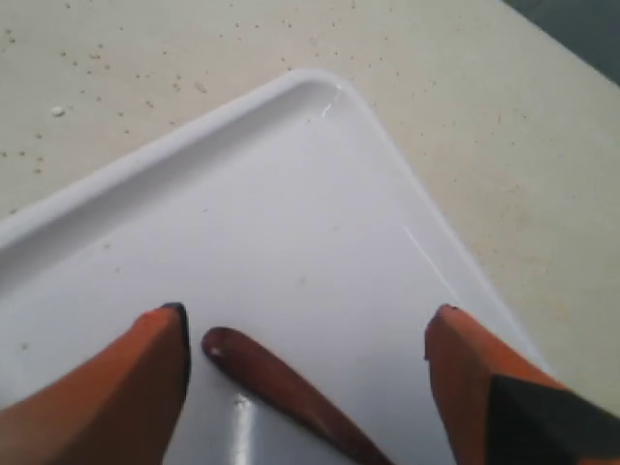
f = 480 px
Length of the straight line joining the spot at pixel (x=41, y=34) and the spot at pixel (x=407, y=399), in m? Answer in a sentence. The direct distance between the spot at pixel (x=41, y=34) and the spot at pixel (x=407, y=399) works out to 0.193 m.
Length of the straight line joining the spot at pixel (x=514, y=83) and the spot at pixel (x=359, y=33), in m? Answer in a sentence. The direct distance between the spot at pixel (x=514, y=83) and the spot at pixel (x=359, y=33) works out to 0.130 m.
Length of the straight line joining the spot at pixel (x=53, y=225) and the spot at pixel (x=77, y=257), in m? Answer in a sentence. The direct distance between the spot at pixel (x=53, y=225) and the spot at pixel (x=77, y=257) works out to 0.012 m.
What is the depth separation between the spot at pixel (x=41, y=34) and the spot at pixel (x=212, y=91), the farther of the two, in m? Answer in a sentence. In this image, the spot at pixel (x=212, y=91) is behind the spot at pixel (x=41, y=34) by roughly 0.029 m.
Please tell me the depth of the spot at pixel (x=77, y=257) as seen from the camera. [m] Answer in a sentence. The z-distance from the camera to the spot at pixel (x=77, y=257) is 0.146 m.
Depth check: is the spot at pixel (x=359, y=33) in front of the spot at pixel (x=407, y=399) from the camera's point of view? (yes/no) No
